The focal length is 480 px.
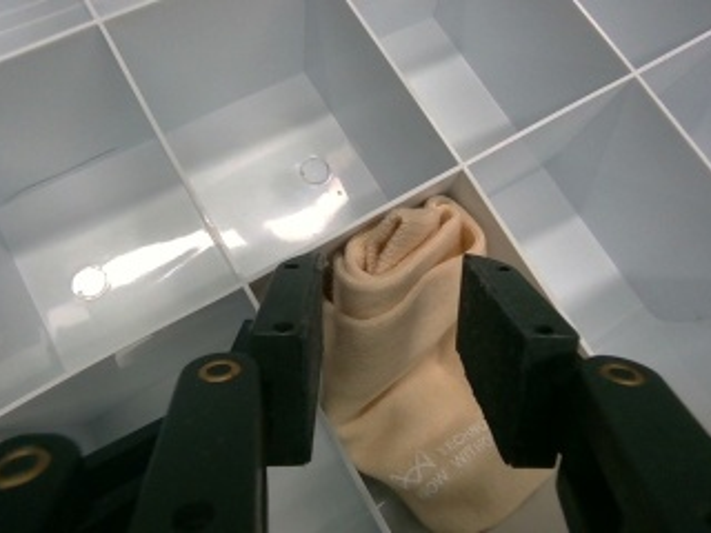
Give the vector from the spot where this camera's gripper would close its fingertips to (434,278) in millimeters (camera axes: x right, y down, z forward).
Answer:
(11, -5, 2)

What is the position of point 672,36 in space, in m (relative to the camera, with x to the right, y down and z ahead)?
(0.117, -0.085, 0.180)

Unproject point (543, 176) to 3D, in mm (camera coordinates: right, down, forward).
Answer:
(72, -35, 186)

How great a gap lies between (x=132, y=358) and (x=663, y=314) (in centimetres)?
17.0

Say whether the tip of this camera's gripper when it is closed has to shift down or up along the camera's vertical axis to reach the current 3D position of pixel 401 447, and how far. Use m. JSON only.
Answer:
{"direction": "down", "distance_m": 0.037}

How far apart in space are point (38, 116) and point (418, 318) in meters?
0.122

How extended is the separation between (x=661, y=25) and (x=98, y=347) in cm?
23.0

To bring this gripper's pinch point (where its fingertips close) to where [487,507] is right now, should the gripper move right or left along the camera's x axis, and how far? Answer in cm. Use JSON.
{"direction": "right", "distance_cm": 2.4}

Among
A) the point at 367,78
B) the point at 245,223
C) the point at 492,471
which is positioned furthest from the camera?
the point at 245,223

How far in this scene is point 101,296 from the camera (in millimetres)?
156

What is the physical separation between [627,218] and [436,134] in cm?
8.4

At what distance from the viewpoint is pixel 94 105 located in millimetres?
144

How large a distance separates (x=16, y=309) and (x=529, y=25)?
0.184 m

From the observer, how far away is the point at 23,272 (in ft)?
0.510

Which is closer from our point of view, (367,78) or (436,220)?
(436,220)

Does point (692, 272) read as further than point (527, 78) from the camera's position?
No

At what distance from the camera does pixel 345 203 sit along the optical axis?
174 millimetres

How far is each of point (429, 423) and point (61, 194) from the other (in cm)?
14.2

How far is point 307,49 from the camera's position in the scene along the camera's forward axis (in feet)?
0.563

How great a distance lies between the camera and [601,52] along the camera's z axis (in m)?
0.142

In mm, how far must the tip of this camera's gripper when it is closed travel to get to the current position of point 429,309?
10

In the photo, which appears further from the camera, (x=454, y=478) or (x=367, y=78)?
(x=367, y=78)

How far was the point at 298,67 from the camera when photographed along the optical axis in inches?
7.17

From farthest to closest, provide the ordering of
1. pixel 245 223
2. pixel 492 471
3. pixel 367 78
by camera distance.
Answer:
1. pixel 245 223
2. pixel 367 78
3. pixel 492 471

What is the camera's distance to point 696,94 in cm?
17.9

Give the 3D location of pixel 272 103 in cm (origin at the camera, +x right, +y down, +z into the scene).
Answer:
(-3.2, -6.2, 18.2)

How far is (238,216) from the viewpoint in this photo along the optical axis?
169 millimetres
